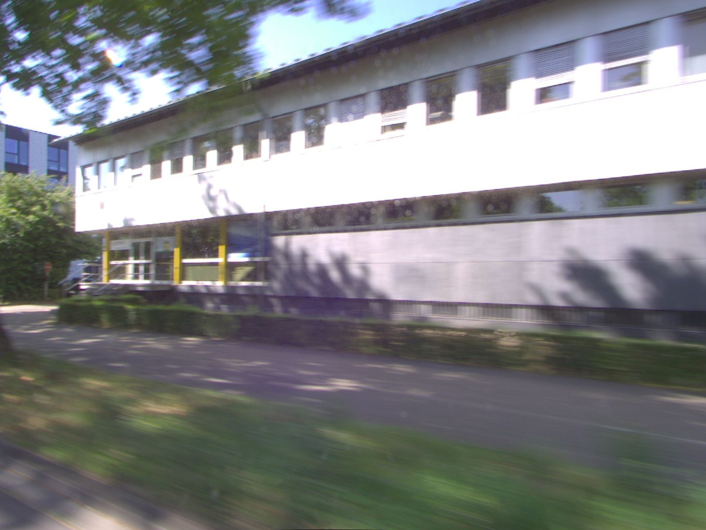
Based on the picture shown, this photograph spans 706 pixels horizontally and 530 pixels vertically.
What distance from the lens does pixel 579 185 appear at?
11588 millimetres

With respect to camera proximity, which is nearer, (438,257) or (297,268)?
(438,257)

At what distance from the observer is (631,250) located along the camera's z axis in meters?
10.9

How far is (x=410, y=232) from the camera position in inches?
544

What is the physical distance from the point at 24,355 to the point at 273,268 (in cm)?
1045

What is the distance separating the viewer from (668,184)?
10.7m

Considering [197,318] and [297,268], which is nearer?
[197,318]

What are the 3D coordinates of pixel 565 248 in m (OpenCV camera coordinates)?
(5.51, -0.40, 11.66)

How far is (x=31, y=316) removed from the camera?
53.4ft

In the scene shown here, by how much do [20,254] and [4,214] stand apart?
8.17 feet

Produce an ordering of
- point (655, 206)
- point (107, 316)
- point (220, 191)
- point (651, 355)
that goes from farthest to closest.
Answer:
point (220, 191) → point (107, 316) → point (655, 206) → point (651, 355)

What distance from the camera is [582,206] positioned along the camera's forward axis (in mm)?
11558

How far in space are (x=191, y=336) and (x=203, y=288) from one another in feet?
25.8

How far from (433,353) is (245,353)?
3.75 metres

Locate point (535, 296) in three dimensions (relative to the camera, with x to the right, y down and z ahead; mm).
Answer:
(4890, 807, 11980)

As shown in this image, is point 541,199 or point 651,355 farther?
point 541,199

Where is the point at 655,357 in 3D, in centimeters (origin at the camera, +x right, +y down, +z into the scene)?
(434, 129, 648)

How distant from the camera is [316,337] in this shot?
9421 millimetres

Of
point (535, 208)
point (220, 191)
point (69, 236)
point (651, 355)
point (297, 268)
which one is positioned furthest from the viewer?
point (69, 236)

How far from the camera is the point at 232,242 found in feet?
59.8

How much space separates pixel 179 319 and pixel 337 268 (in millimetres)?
5646

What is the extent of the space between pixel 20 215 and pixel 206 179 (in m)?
15.5

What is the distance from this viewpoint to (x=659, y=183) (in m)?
10.8
